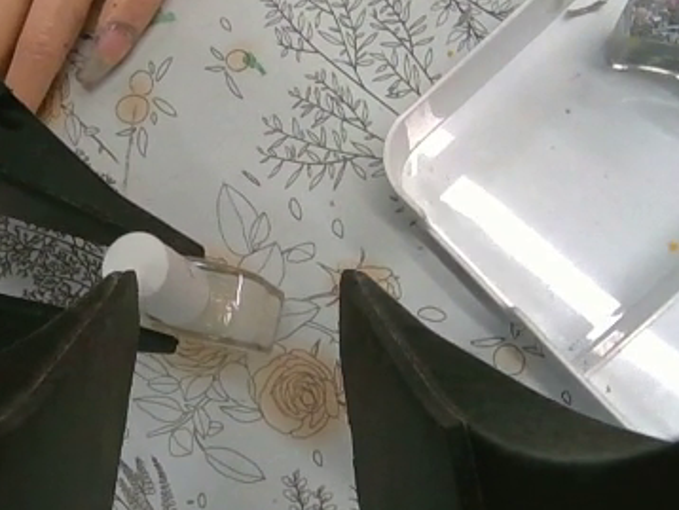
How far left or right of the fingertips is the small white round cap at 173,289? Use metres.
Answer:
Around 0.014 metres left.
Measure the sideways offset of the tray at 662,234 from the jaws. Use metres.
Answer:
I'd say 0.121 metres right.
Robot, how far forward along the tool axis is the small white round cap at 173,289 from your fingertips? Use metres.
Answer:
Roughly 0.008 metres ahead of the tips.
What's the camera depth reading for the tray at 662,234? Use metres.
Answer:
0.212 metres or so.
